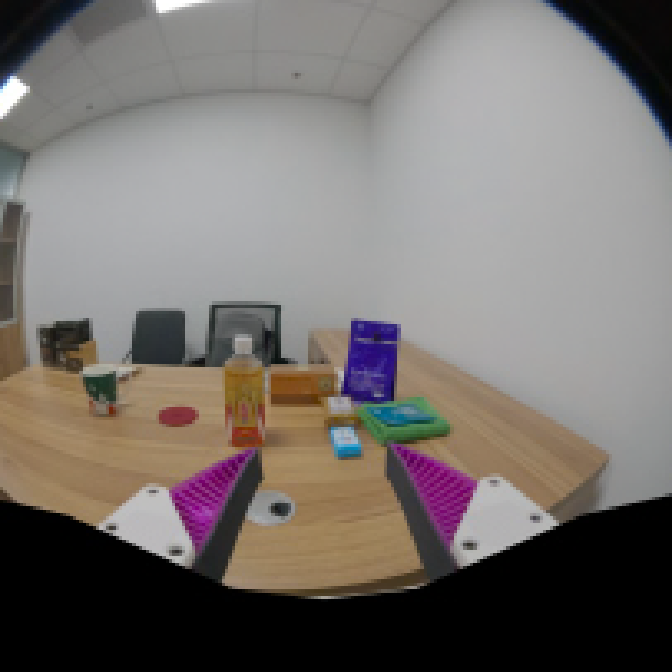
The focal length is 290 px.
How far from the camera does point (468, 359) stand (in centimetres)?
101.8

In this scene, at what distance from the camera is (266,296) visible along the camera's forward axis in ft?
6.396

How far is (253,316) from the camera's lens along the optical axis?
1.438 metres

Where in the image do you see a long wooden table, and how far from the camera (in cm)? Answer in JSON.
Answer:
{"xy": [153, 458], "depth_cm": 36.4}

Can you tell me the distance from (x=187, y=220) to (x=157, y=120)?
1045 millimetres

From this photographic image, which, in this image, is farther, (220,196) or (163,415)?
(220,196)

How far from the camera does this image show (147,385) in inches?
25.86

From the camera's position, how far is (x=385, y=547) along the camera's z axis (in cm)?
25.5

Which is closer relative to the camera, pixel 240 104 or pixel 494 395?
pixel 494 395

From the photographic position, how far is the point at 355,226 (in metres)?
2.015

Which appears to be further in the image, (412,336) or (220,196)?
(220,196)

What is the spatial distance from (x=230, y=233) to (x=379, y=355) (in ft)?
5.276

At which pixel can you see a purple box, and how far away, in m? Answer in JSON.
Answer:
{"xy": [372, 359], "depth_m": 0.664}

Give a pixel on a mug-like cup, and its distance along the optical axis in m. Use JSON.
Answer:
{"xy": [107, 388], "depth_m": 0.444}

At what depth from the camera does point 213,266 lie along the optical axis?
182.7 cm

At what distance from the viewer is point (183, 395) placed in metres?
0.636

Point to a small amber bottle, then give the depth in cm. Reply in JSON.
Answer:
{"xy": [243, 392], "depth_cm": 43.4}

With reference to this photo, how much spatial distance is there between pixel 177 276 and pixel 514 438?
81.01 inches

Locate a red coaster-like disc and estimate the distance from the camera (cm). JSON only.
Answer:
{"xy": [177, 408], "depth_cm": 54.7}

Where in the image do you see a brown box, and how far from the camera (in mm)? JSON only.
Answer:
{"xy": [299, 388], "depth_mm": 642}

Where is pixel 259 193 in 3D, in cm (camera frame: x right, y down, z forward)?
(-52.9, -100.4, 181.2)

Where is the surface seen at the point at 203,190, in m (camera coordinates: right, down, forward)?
(-0.930, -1.037, 1.706)

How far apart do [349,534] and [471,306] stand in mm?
943
